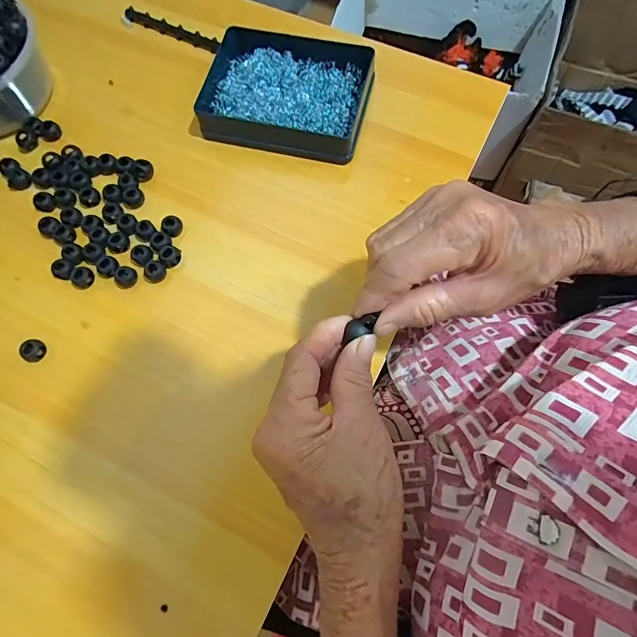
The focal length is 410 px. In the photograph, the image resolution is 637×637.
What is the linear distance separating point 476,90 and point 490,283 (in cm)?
27.7

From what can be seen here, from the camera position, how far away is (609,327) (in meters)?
0.24

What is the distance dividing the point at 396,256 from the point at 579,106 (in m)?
0.94

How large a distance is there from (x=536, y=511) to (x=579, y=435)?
0.132 feet

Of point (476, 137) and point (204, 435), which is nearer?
point (204, 435)

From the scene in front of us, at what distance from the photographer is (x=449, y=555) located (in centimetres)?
21.5

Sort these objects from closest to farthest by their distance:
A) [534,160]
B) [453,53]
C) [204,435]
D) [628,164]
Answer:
[204,435], [628,164], [534,160], [453,53]

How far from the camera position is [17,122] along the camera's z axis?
39.3 cm

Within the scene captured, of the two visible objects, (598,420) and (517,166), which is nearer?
(598,420)

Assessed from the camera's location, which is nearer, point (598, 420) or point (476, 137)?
point (598, 420)

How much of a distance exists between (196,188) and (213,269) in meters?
0.08

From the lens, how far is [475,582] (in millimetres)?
180

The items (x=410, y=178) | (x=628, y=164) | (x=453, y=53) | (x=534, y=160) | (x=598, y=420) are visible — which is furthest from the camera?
(x=453, y=53)

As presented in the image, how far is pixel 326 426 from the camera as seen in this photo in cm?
20.6

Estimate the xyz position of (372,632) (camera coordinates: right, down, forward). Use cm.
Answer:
(2.5, 14.3, 18.7)

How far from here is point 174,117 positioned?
40.2 centimetres

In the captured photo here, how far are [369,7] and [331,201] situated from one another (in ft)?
2.47

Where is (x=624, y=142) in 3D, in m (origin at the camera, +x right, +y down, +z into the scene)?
(0.475, -0.274, 0.637)

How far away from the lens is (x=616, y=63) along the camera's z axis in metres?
0.82

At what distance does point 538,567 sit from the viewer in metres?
0.17

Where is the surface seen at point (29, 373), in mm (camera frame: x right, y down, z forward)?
(-233, 45, 331)

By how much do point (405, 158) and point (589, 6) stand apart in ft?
2.29

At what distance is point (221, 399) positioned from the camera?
1.041ft
